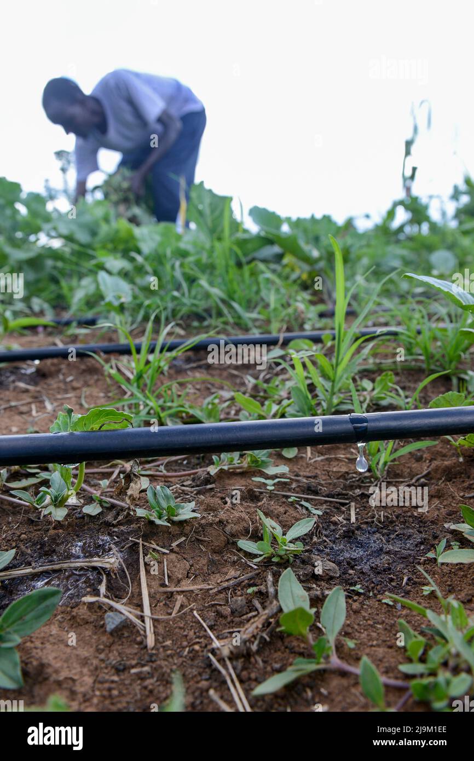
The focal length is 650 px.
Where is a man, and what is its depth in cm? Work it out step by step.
Location: (134, 129)
Edge pixels: (47, 84), (195, 163)
Span in pixels = √((195 − 47)² + (163 − 84)²) = 168 px
Real span ≈ 91.8 cm
Distance = focal length × real span / span in pixels = 650 × 91.8 / 168 = 355.2 cm
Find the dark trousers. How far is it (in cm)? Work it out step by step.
Location: (172, 166)
Edge pixels: (154, 214), (196, 111)
Span in pixels = √((196 − 154)² + (214 − 111)²) = 111 px
Real span ≈ 62.1 cm
Distance = focal length × real span / span in pixels = 650 × 62.1 / 111 = 363.6 cm
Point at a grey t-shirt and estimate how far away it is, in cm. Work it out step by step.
Location: (132, 113)
Edge pixels: (75, 157), (175, 79)
Span in pixels = √((175 − 75)² + (157 − 79)²) = 127 px
Real span ≈ 69.4 cm
Distance = focal length × real span / span in pixels = 650 × 69.4 / 127 = 355.2 cm
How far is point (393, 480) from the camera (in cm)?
163.5
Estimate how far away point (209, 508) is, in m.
1.555
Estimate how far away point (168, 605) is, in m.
1.406
